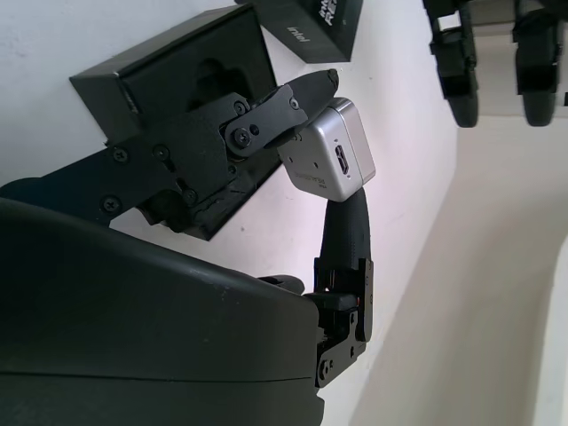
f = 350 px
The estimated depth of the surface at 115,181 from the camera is 7 centimeters.
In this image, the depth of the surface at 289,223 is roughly 31 centimeters.
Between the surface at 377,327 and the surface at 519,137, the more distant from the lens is the surface at 519,137.
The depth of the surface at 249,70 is 18 centimeters.
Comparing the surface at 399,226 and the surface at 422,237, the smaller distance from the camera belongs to the surface at 399,226.
